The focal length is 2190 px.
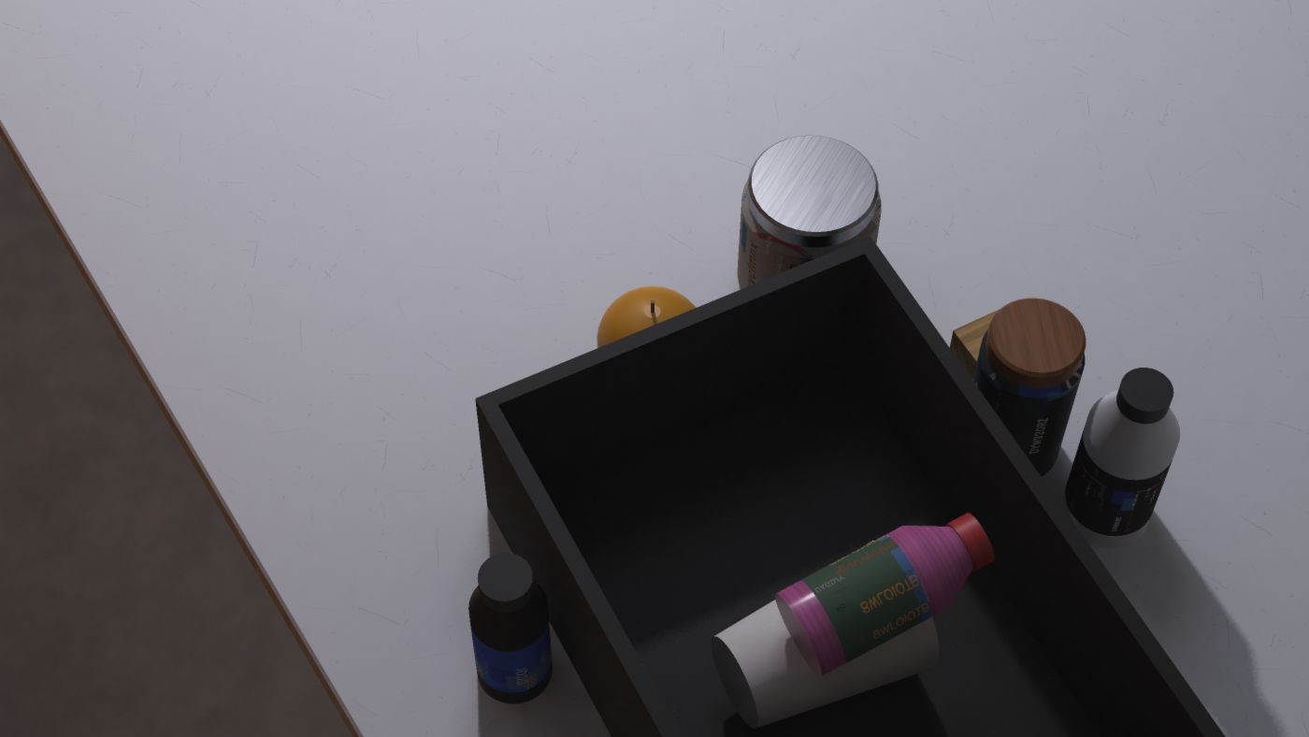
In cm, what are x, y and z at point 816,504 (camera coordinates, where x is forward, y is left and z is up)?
(134.3, -10.0, -8.4)

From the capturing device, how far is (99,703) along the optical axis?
197.0 cm

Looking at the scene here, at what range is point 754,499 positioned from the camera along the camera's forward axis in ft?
4.413

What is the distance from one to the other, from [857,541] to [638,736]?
8.51 inches

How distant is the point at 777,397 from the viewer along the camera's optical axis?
4.552ft

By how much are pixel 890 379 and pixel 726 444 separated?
0.364 ft

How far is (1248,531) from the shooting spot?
4.389 feet

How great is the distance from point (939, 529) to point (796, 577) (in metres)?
0.146

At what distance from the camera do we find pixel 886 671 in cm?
122.7

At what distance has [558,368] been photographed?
1258 mm

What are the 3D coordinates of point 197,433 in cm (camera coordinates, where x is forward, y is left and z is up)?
(137.3, 28.7, -4.1)

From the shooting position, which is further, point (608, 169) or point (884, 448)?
point (608, 169)

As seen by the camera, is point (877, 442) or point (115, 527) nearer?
point (877, 442)

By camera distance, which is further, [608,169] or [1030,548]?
[608,169]

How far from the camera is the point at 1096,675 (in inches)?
48.37

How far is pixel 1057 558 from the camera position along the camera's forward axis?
1.216 metres

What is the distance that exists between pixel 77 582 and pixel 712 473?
903 millimetres
